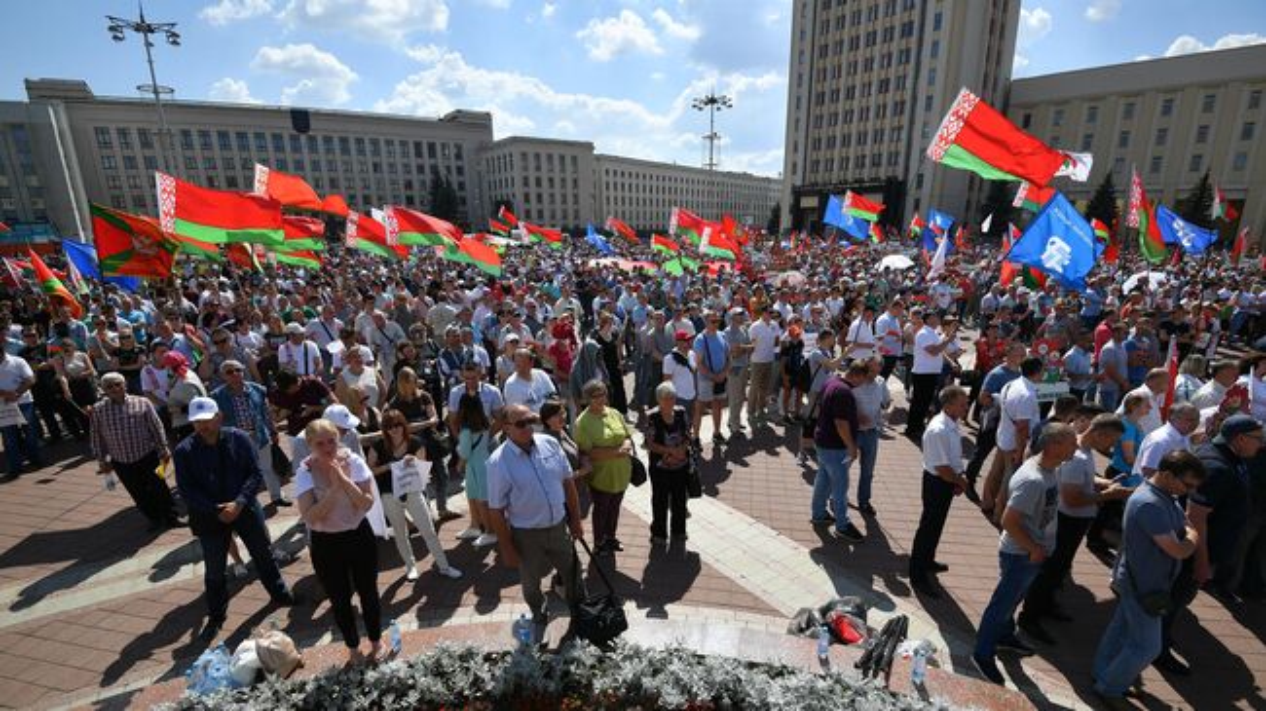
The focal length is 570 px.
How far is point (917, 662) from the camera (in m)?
3.459
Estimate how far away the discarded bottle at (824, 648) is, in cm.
368.9
